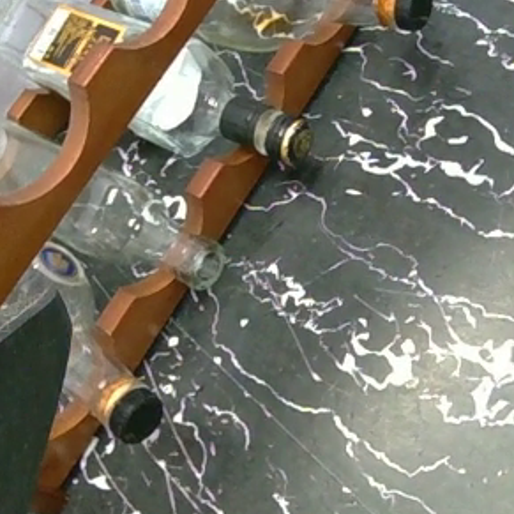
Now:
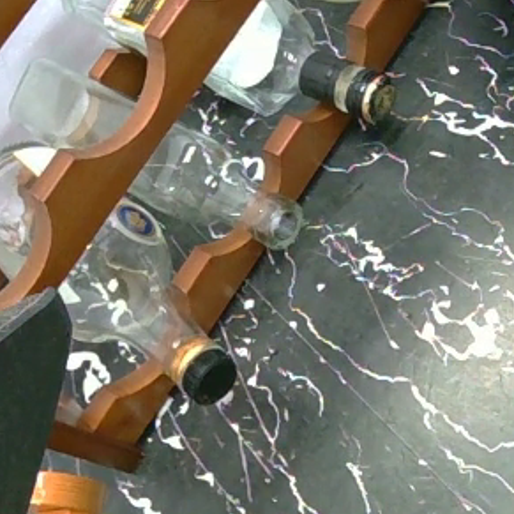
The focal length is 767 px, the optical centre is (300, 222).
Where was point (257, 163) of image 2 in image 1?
[178, 202]
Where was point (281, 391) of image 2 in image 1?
[207, 426]
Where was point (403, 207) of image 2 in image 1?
[322, 244]
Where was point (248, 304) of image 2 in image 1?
[172, 342]
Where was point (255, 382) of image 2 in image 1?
[181, 419]
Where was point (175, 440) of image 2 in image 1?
[101, 481]
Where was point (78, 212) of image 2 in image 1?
[2, 257]
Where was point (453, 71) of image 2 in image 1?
[366, 113]
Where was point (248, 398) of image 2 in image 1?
[174, 435]
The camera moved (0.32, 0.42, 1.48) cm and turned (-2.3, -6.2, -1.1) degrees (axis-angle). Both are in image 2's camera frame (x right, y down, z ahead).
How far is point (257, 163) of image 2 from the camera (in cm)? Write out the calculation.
Same point in image 1: (178, 202)
Lens distortion: small
Corrected for the turn = (178, 202) rotated by (2.3, 6.2, 1.1) degrees = (263, 170)
Parallax in y = 170 - 163 = 7 px, too small to triangulate
Depth ≈ 51.4 cm
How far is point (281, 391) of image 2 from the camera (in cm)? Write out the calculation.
Same point in image 1: (207, 426)
Lens distortion: small
Corrected for the turn = (207, 426) rotated by (2.3, 6.2, 1.1) degrees = (287, 391)
Parallax in x = 287 - 281 = 6 px, too small to triangulate
Depth ≈ 42.4 cm
